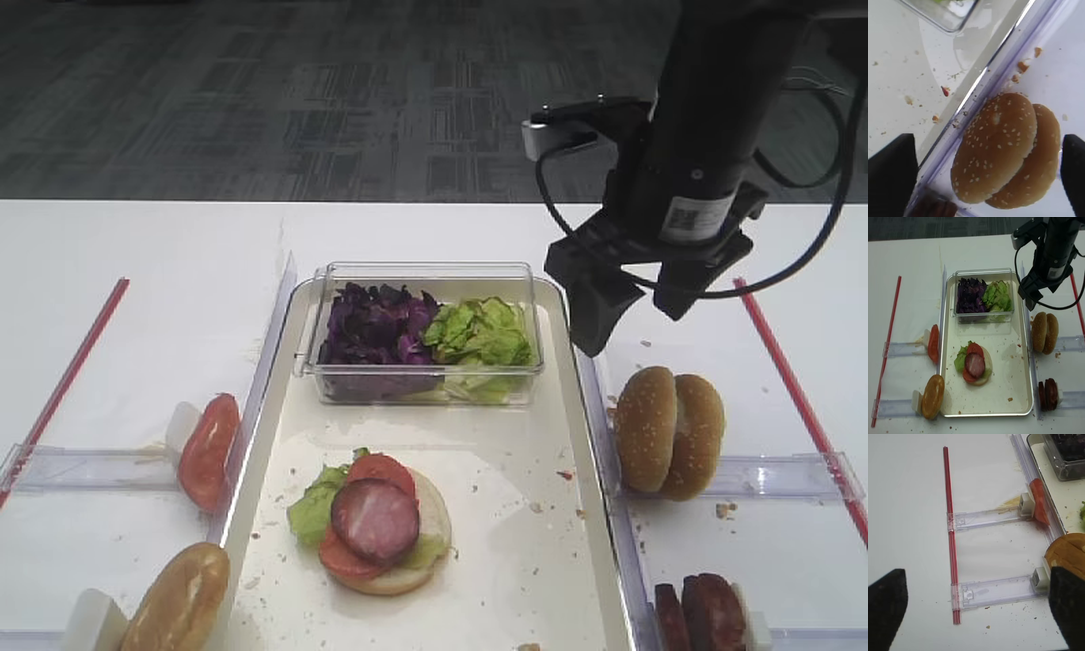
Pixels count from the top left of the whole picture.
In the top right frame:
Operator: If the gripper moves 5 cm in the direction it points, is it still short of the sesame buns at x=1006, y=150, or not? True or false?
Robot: false
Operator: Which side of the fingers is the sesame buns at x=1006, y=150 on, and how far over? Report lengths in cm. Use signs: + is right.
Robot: 1.1
